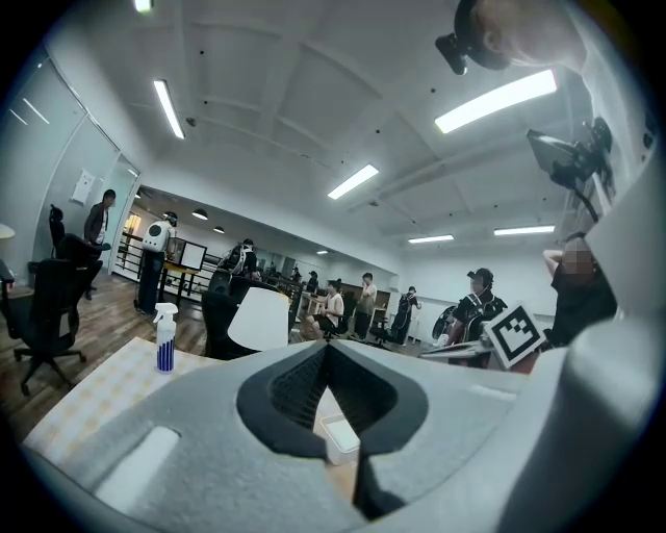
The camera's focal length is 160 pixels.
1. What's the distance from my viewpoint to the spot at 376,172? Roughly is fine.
191 centimeters
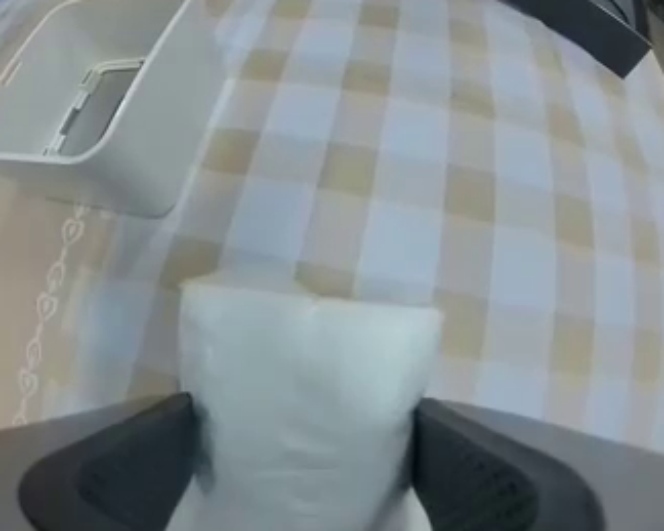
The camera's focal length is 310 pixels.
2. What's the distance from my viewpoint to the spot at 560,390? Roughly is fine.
14 centimeters
